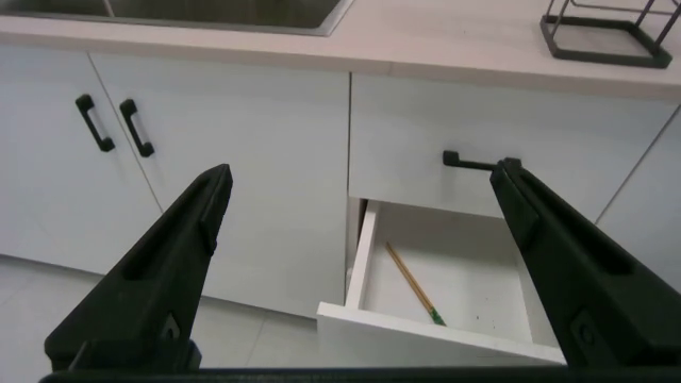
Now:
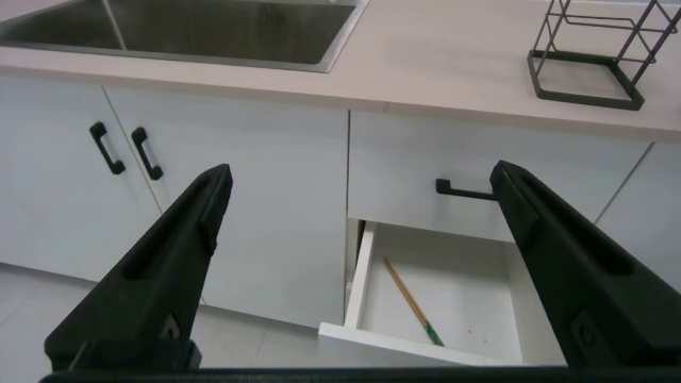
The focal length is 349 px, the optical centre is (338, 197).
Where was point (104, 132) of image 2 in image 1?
[92, 105]
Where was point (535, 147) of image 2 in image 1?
[551, 112]
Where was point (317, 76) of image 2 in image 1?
[317, 39]
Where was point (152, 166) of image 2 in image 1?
[143, 142]
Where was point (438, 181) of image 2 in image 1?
[446, 153]
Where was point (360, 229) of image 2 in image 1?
[361, 209]
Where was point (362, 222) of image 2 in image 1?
[364, 202]
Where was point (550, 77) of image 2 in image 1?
[566, 40]
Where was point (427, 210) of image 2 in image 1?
[433, 185]
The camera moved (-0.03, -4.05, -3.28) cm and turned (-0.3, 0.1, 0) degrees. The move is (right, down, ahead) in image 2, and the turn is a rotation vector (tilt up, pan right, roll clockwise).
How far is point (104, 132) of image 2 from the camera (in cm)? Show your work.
In image 1: (92, 105)
Lens distortion: small
With the camera's turn undone = (92, 105) rotated by (0.3, -0.1, 0) degrees = (91, 103)
Parallax in y = 103 - 132 = -29 px
Pixels from centre = 103 - 197 = -94 px
Depth = (focal length * move down - pixels from centre * move ahead) / parallax = (349 * (-4.05) - (-94) * (-3.28)) / (-29) = (-1413.45 - 308.32) / (-29) = -1721.77 / (-29) = 59.4 cm
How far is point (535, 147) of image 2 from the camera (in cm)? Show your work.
In image 1: (551, 112)
Lens distortion: small
With the camera's turn undone = (551, 112) rotated by (0.3, -0.1, 0) degrees = (550, 110)
Parallax in y = 110 - 147 = -37 px
Pixels from centre = 110 - 197 = -87 px
Depth = (focal length * move down - pixels from centre * move ahead) / parallax = (349 * (-4.05) - (-87) * (-3.28)) / (-37) = (-1413.45 - 285.36) / (-37) = -1698.81 / (-37) = 45.9 cm
